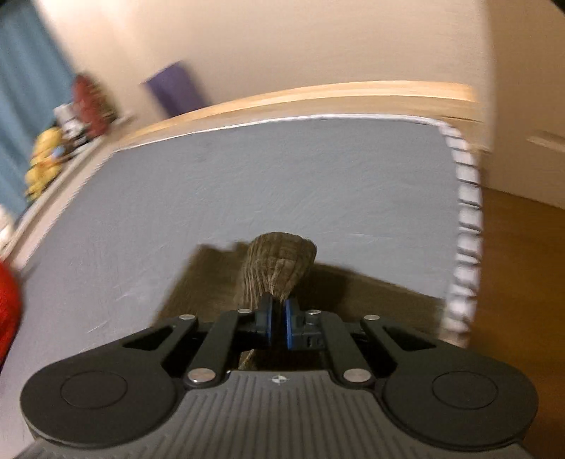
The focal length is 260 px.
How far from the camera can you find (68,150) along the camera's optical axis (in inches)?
41.93

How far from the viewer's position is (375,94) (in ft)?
1.263

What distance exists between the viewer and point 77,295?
0.457 meters

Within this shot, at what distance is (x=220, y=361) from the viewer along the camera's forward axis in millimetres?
63

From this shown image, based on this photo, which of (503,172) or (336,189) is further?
(503,172)

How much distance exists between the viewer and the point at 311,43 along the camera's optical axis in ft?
2.297

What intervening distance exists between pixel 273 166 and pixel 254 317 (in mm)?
369

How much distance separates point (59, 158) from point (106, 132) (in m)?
0.328

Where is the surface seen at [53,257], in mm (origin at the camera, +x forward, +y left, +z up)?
(687, 813, -72)

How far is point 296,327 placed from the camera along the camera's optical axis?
0.309 ft

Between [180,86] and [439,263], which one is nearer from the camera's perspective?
[439,263]

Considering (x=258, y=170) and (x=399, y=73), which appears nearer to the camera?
(x=258, y=170)

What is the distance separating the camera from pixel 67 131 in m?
1.033

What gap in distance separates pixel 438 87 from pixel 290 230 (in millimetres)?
347

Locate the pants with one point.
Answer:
(278, 265)

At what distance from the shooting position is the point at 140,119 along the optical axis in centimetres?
122.0

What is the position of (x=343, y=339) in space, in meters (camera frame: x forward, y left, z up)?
(0.076, -0.019, -0.031)

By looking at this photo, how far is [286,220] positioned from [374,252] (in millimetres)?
128
